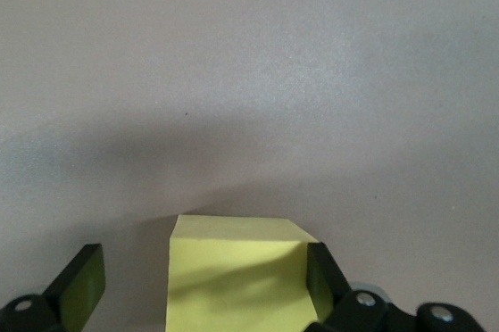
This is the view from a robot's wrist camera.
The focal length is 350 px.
To land the fingertips on the yellow block @ 240,277, translate the gripper 1.6 centimeters to the right, 0.5 centimeters down and 1.7 centimeters back.
